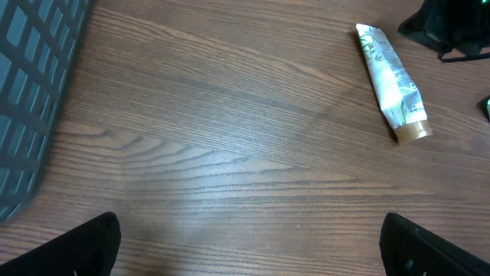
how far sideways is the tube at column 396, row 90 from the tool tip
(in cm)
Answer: 23.2 cm to the right.
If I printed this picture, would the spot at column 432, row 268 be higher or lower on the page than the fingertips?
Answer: Lower.
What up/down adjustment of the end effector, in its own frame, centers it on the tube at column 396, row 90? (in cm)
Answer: 2.9 cm down.
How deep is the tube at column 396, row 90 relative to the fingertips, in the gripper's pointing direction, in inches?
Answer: 12.0 in.
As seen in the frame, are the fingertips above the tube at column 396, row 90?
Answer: No.
